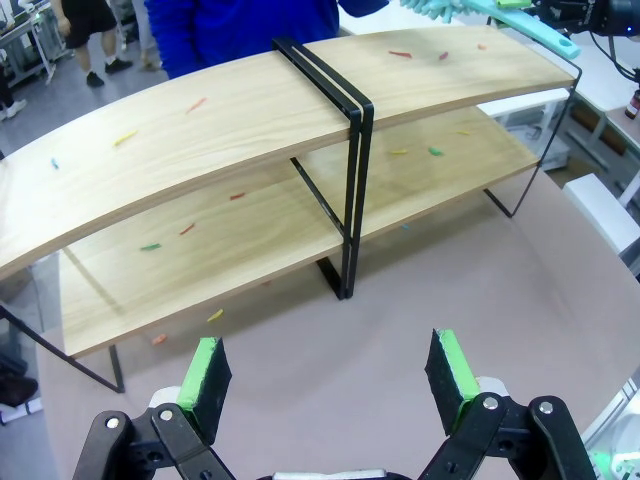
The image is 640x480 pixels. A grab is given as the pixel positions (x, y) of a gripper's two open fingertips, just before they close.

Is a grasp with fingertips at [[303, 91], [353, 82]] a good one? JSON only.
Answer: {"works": true}

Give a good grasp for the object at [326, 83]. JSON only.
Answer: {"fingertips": [[296, 84], [347, 75]]}

